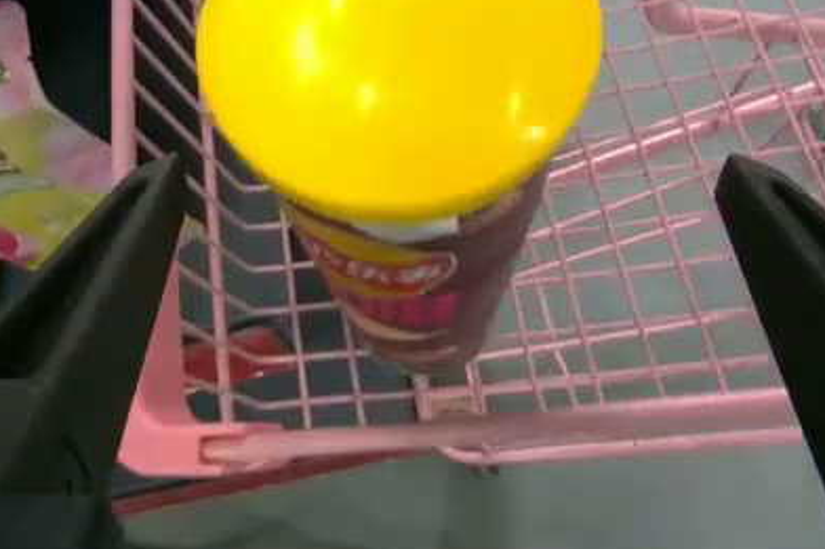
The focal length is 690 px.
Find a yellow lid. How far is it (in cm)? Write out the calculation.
Pixel: (400, 34)
Edges: (196, 46), (600, 46)
Apparent size = 600 - 196 = 404 px
Real size ≈ 6.7 cm
Distance = focal length · real size / apparent size = 690 · 6.7 / 404 = 11.4 cm
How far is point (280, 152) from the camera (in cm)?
10.9
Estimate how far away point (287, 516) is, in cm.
89.1
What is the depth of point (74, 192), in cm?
36.6
